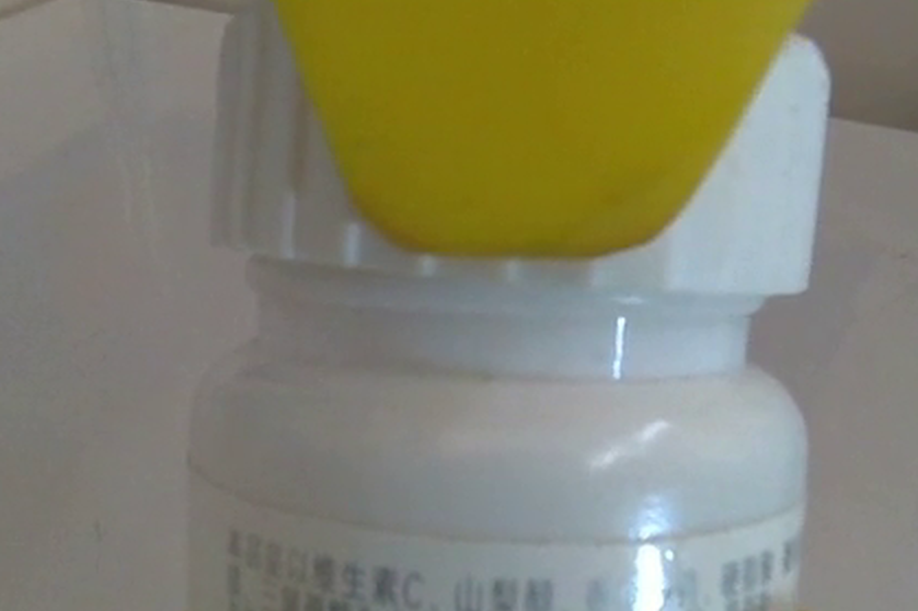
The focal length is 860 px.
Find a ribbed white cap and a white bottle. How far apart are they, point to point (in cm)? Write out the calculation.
Ribbed white cap: at (743, 239), depth ~ 5.4 cm
White bottle: at (500, 491), depth ~ 4.9 cm
Gap in the image plane ~ 2.1 cm
Depth gap = 5.4 - 4.9 = 0.5 cm
Straight-line distance = sqrt(gap in the image plane**2 + depth gap**2) = sqrt(2.1**2 + 0.5**2) = 2.2 cm
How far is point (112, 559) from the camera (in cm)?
23.9
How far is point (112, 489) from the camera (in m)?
0.260
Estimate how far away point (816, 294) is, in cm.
38.2
